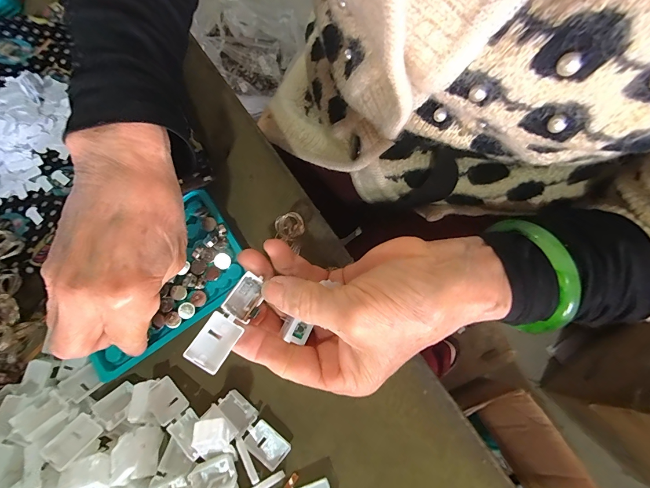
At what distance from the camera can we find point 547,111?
0.151 meters

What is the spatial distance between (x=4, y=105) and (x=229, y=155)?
0.202 m

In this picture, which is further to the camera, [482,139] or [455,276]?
[482,139]

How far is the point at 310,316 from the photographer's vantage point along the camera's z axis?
16.9 centimetres

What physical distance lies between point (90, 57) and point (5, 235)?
0.182m

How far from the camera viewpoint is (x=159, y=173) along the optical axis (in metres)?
0.185

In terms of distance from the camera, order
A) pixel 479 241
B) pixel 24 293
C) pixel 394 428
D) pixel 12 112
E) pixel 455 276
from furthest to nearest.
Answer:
pixel 12 112 > pixel 24 293 > pixel 394 428 > pixel 479 241 > pixel 455 276

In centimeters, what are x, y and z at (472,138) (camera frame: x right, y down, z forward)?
(9.5, -6.8, 21.1)

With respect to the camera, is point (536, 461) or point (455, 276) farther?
point (536, 461)

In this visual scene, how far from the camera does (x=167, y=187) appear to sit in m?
0.188

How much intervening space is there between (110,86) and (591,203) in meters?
0.363

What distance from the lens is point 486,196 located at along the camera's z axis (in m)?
0.275

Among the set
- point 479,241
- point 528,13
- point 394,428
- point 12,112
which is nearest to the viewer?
point 528,13

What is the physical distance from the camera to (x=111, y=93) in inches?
7.09

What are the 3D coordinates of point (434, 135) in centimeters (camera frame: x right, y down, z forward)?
(7.3, -7.2, 21.9)

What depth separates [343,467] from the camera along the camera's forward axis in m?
0.217

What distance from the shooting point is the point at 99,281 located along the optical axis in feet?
0.532

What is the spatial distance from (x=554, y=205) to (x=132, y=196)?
317 mm

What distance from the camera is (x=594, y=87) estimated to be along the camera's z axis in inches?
5.29

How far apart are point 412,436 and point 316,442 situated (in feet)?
0.213

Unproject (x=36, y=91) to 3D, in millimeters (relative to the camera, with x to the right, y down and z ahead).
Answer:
(-256, -135, 290)

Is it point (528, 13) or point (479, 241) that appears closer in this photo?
point (528, 13)

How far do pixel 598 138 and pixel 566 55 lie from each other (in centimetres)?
5.2
